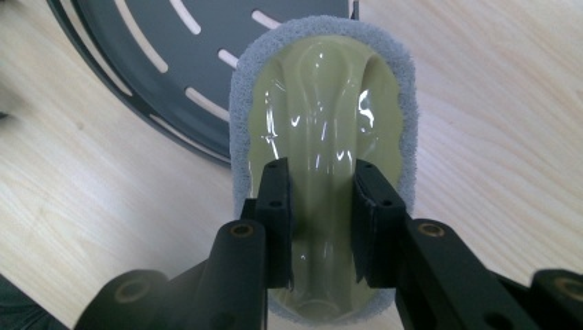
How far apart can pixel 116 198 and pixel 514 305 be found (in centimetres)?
27.8

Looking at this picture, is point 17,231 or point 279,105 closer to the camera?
point 279,105

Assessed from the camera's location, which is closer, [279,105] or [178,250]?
[279,105]

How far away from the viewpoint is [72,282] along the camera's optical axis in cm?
26.3

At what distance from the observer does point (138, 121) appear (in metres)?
0.247

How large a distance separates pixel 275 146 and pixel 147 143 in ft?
0.562

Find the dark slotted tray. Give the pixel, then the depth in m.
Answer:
(139, 62), 0.240 m

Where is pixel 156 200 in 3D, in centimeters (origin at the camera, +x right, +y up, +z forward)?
(-11.4, -3.0, 25.3)

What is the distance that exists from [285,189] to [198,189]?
183 millimetres

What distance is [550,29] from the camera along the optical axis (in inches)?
8.93

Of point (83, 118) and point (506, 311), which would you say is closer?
point (506, 311)

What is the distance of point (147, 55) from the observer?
0.240 meters

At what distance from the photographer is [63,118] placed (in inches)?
9.82

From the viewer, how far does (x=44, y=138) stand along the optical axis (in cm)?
25.2

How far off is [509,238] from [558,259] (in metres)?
0.044

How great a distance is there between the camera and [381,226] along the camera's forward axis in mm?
77

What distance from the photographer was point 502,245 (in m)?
0.246

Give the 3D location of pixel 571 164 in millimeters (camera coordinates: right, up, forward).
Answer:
(224, 0, 237)
